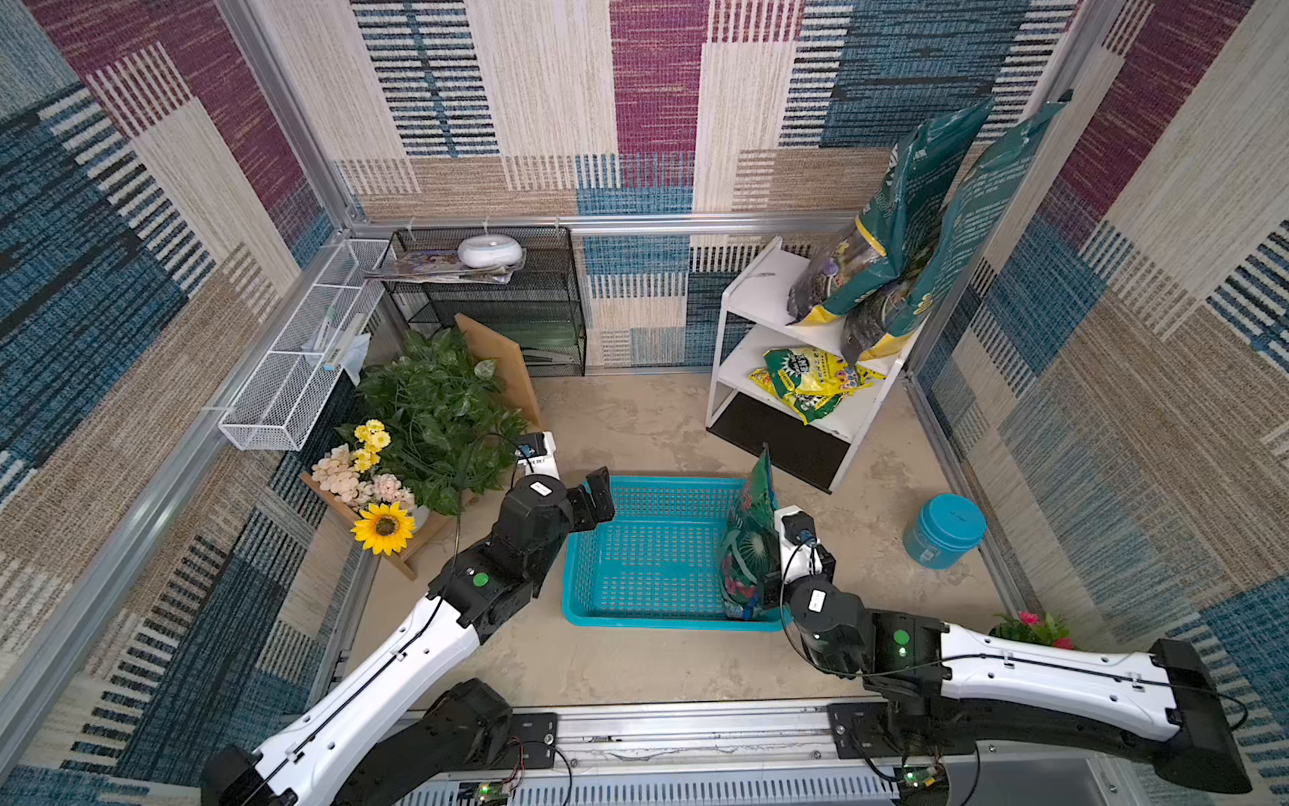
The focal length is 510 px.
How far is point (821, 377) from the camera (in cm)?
91.3
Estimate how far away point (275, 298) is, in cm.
78.2
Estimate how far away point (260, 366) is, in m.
0.702
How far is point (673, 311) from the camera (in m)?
1.147
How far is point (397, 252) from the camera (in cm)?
93.6
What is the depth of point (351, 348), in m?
0.797
